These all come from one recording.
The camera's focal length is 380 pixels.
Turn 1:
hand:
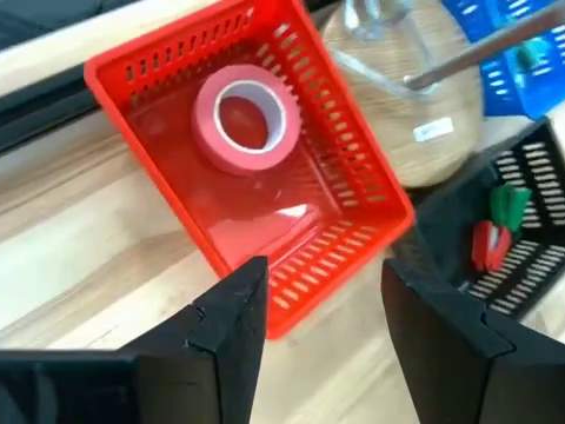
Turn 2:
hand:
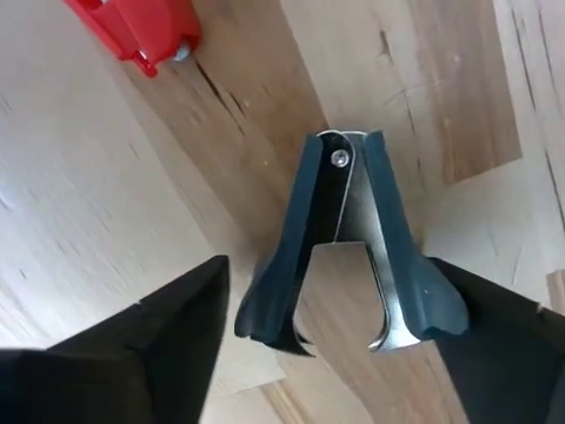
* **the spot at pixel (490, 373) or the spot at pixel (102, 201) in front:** The spot at pixel (490, 373).
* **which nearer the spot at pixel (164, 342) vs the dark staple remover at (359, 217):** The spot at pixel (164, 342).
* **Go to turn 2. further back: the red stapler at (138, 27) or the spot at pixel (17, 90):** The spot at pixel (17, 90).
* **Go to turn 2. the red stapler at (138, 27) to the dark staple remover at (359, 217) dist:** 6.2 centimeters.
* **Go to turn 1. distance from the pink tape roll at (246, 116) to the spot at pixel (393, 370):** 22.4 centimeters.
